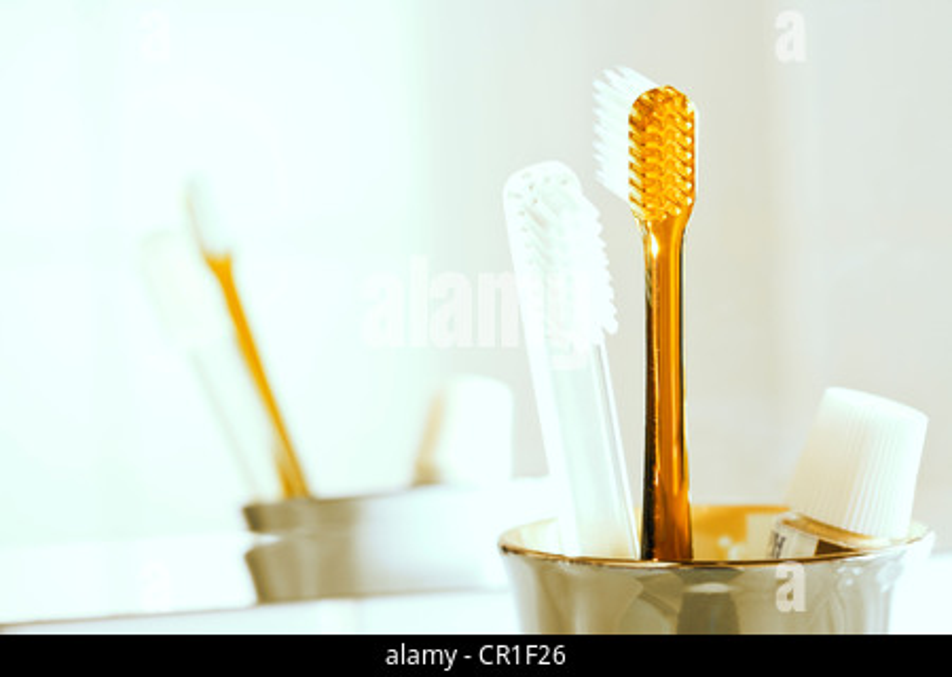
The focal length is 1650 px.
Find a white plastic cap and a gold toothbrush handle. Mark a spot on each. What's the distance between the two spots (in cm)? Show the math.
White plastic cap: pixel (859, 464), depth ≈ 30.7 cm
Gold toothbrush handle: pixel (663, 398), depth ≈ 31.3 cm
Difference across the image ≈ 3.8 cm
Depth difference = 31.3 - 30.7 = 0.6 cm
Total distance = √(difference across the image² + depth difference²) = √(3.8² + 0.6²) = 3.8 cm
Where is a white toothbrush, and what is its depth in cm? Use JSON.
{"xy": [572, 354], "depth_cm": 33.3}
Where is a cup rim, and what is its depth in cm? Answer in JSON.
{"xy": [705, 563], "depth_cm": 29.0}
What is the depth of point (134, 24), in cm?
41.4
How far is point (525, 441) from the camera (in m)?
0.42
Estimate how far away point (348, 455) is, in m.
0.42
